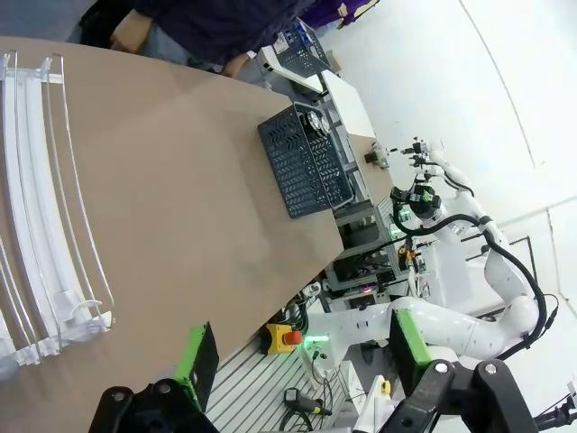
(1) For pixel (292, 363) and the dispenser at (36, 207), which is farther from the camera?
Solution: pixel (292, 363)
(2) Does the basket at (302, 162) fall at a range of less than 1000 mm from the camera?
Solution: Yes
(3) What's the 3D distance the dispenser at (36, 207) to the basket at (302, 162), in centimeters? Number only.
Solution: 63.4
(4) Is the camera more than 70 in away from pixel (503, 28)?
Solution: Yes
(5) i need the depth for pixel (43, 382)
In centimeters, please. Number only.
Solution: 26.6
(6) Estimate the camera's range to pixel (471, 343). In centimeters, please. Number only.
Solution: 75.5
